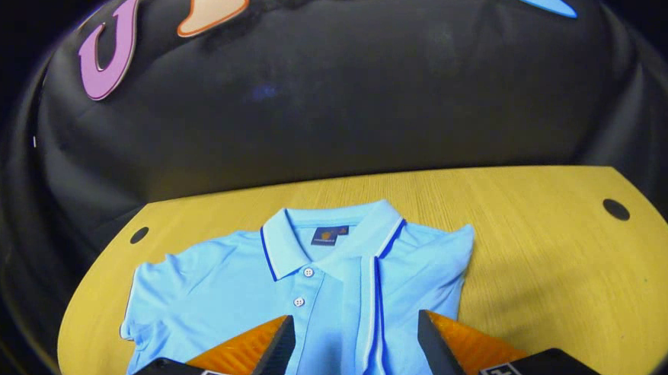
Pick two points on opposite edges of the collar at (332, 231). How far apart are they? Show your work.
True size: about 15.9 cm
Opposite edges: (263, 248), (401, 216)
Size in pixels = sqrt((401 - 263)^2 + (248 - 216)^2) = 142 px
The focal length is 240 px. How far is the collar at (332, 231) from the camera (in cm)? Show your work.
Distance from the camera = focal length * true size / size in pixels = 240 * 15.9 / 142 = 26.9 cm
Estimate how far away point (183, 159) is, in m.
0.351
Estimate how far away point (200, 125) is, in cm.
30.4
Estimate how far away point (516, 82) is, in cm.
23.7
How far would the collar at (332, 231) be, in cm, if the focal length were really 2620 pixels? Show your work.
Distance from the camera = focal length * true size / size in pixels = 2620 * 15.9 / 142 = 293.4 cm
